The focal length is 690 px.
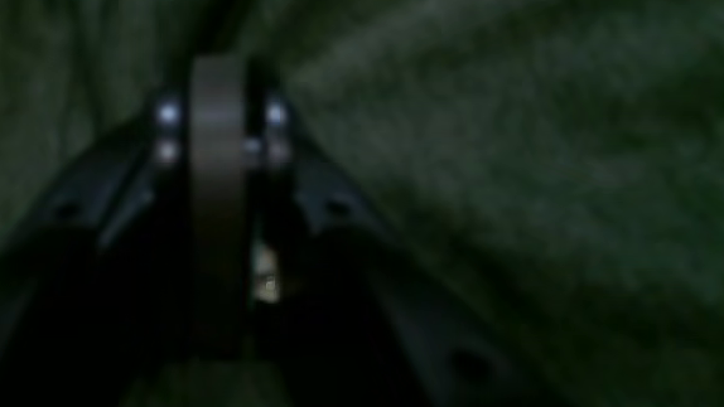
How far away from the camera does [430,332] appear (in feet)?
0.237

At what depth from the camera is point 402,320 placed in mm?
73

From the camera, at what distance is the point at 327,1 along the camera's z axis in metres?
0.127

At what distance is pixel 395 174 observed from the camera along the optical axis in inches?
4.72

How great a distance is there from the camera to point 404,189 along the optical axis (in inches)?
4.70

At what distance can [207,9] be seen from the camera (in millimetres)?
127
